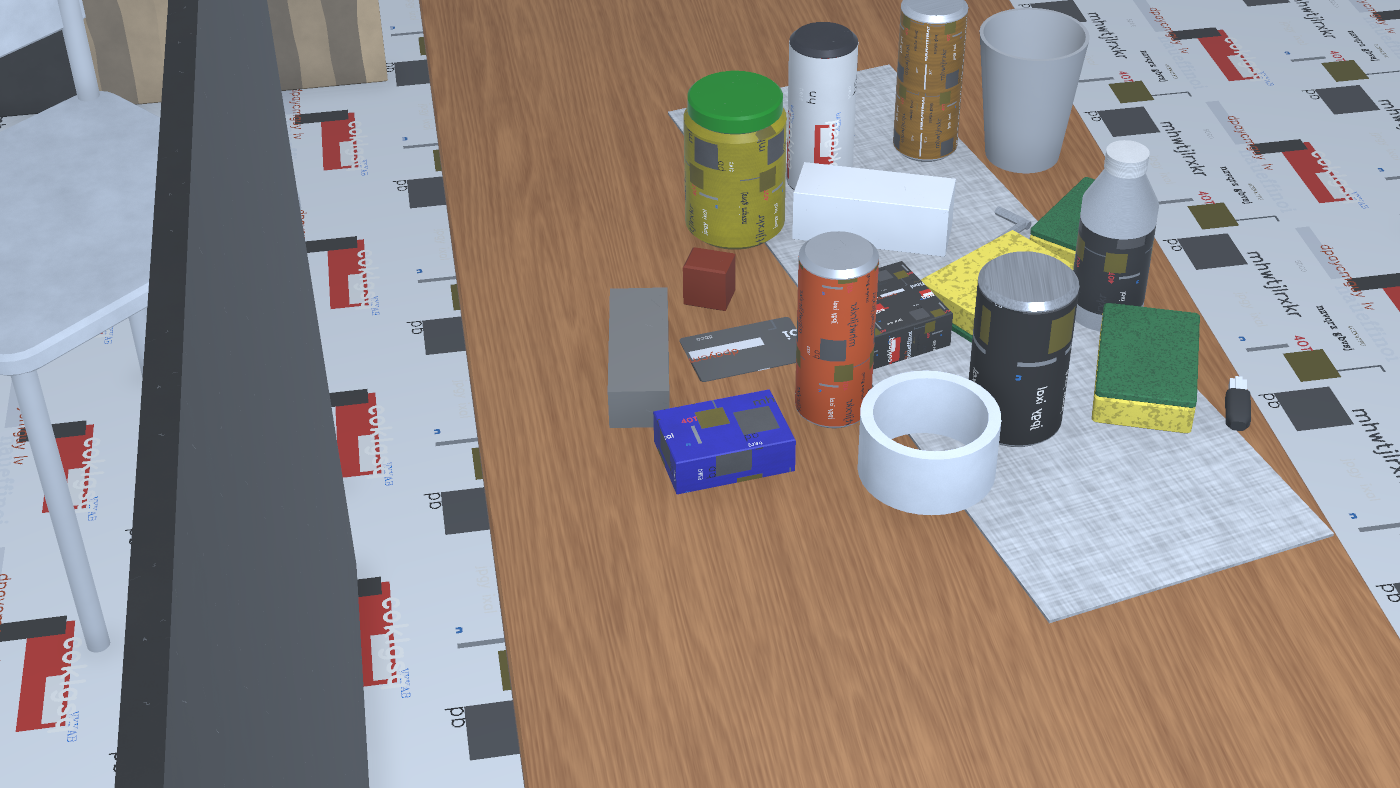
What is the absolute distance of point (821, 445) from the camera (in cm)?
139.9

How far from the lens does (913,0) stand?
1610 mm

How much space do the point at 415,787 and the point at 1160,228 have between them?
1.530 metres

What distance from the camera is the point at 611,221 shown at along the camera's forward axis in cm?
161.5

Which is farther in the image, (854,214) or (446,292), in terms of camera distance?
(446,292)

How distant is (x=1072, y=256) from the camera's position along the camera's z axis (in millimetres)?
1544

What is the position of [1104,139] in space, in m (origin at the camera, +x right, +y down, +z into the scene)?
(0.674, -0.424, 3.398)

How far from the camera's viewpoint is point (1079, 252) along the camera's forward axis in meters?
1.472

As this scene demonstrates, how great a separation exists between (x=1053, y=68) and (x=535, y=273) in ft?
1.424

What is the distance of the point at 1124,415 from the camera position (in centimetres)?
140.0

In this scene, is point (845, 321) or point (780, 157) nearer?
point (845, 321)

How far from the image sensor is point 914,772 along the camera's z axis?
1.171 metres

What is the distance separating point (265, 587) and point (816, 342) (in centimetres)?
40.5

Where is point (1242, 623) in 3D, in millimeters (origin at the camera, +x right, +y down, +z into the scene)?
(336, 142, 1262)

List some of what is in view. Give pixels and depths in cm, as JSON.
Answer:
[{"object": "block", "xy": [875, 207], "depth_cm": 155.4}]

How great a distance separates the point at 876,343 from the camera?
1.445 m

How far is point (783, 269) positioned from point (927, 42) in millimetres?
218

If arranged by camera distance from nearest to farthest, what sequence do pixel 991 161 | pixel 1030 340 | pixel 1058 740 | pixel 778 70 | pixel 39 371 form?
pixel 1058 740 → pixel 1030 340 → pixel 991 161 → pixel 778 70 → pixel 39 371
